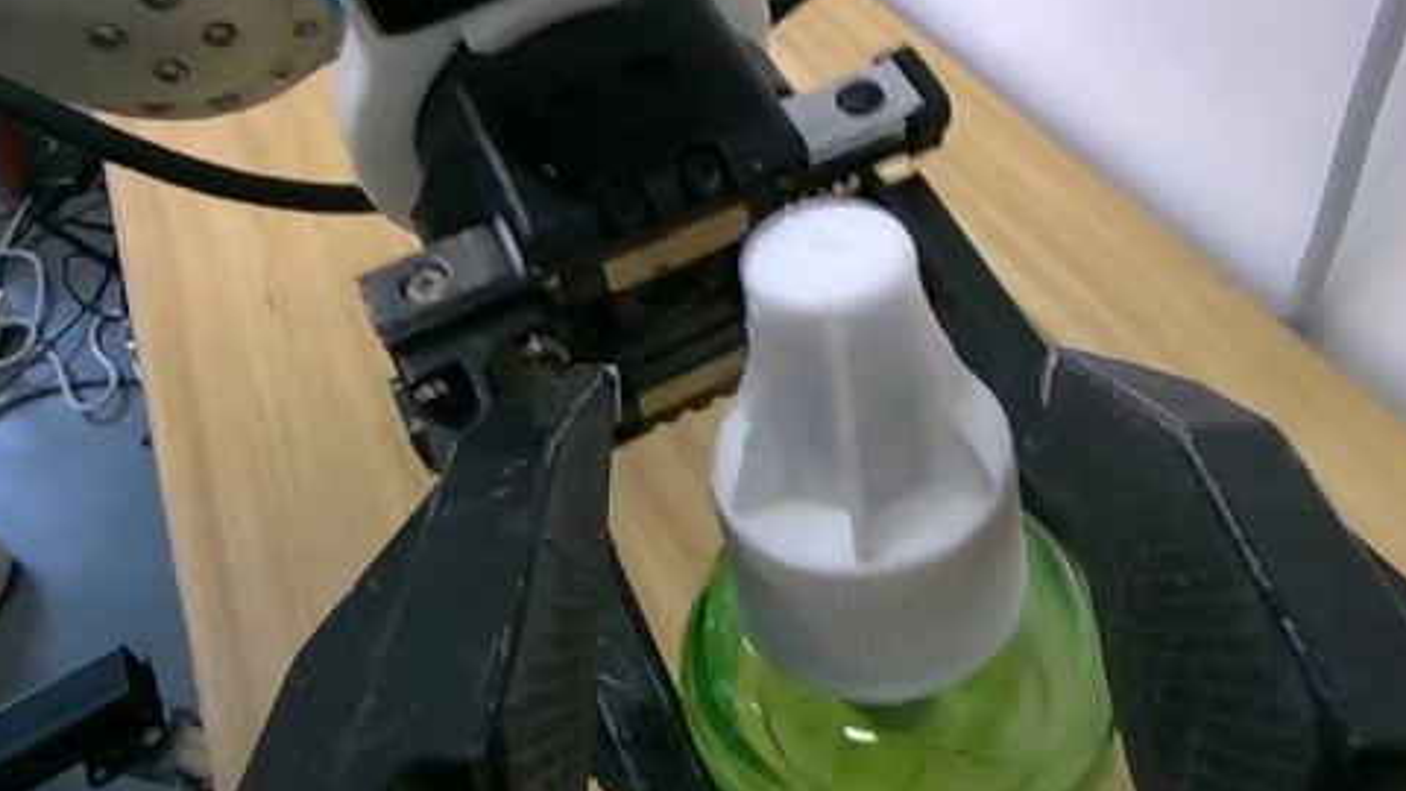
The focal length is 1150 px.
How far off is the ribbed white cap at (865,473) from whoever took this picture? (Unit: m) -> 0.090 m
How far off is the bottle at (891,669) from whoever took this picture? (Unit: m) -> 0.097 m
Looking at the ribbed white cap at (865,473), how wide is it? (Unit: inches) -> 1.0 in
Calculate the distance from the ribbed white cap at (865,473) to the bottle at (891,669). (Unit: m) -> 0.020 m
